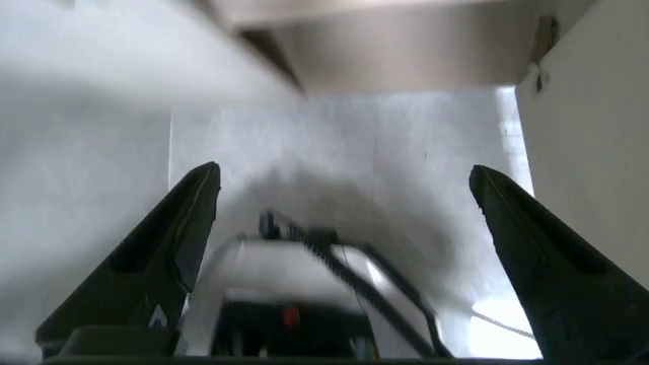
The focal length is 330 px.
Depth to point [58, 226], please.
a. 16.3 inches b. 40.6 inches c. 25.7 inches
c
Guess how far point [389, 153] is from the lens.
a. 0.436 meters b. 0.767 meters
b
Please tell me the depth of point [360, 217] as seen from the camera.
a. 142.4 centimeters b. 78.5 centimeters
b
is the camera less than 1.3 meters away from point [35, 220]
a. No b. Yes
b
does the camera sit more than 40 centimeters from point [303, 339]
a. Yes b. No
a
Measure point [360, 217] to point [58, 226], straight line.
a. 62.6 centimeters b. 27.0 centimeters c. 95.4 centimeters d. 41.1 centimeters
a
